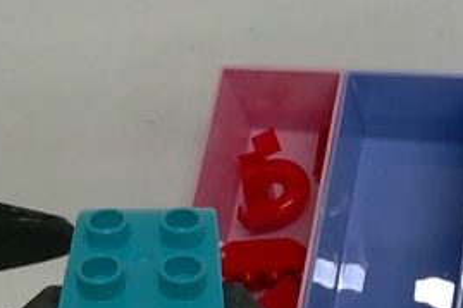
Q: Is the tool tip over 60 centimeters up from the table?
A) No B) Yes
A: A)
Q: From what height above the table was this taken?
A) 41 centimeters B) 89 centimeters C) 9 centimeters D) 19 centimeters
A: A)
